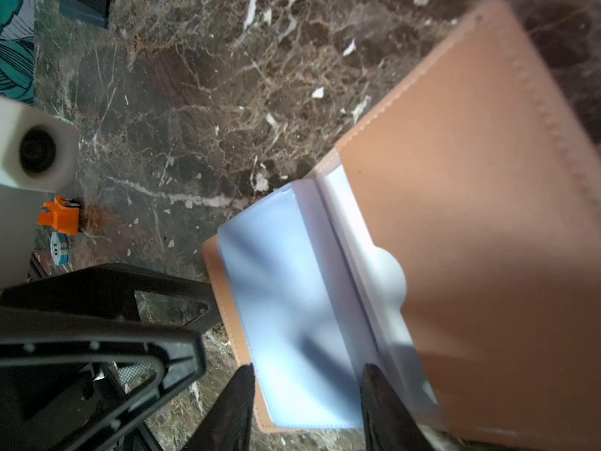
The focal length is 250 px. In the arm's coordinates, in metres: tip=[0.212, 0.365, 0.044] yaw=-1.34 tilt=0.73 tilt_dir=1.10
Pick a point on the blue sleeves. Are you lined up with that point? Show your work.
Blue sleeves: pixel (290, 292)
Going straight down, the gripper lands at: (319, 364)
Gap right in the picture ≈ -0.013 m
Gap up in the picture ≈ 0.026 m
Picture right, in the arm's axes = (cos(yaw), sin(yaw)) = (cos(-1.34), sin(-1.34)) = (0.229, -0.973)
Picture up, in the arm's axes = (-sin(yaw), cos(yaw)) = (0.973, 0.229)
Move = gap right · picture right + gap up · picture up = -0.013 · (0.229, -0.973) + 0.026 · (0.973, 0.229) = (0.022, 0.019) m
New position = tip + move = (0.212, 0.365) + (0.022, 0.019) = (0.234, 0.384) m
Length of the move = √(0.022² + 0.019²) = 0.029 m
Lined up (within 0.02 m)? 0.029 ≥ 0.02, so no
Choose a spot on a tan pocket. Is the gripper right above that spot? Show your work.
Tan pocket: pixel (494, 234)
Going straight down, the gripper lands at: (319, 364)
Gap right in the picture ≈ 0.057 m
Gap up in the picture ≈ 0.050 m
Picture right, in the arm's axes = (cos(yaw), sin(yaw)) = (cos(-1.34), sin(-1.34)) = (0.229, -0.973)
Picture up, in the arm's axes = (-sin(yaw), cos(yaw)) = (0.973, 0.229)
Move = gap right · picture right + gap up · picture up = 0.057 · (0.229, -0.973) + 0.050 · (0.973, 0.229) = (0.062, -0.044) m
New position = tip + move = (0.212, 0.365) + (0.062, -0.044) = (0.274, 0.321) m
Length of the move = √(0.062² + (-0.044)²) = 0.076 m
Lined up (within 0.02 m)? 0.076 ≥ 0.02, so no
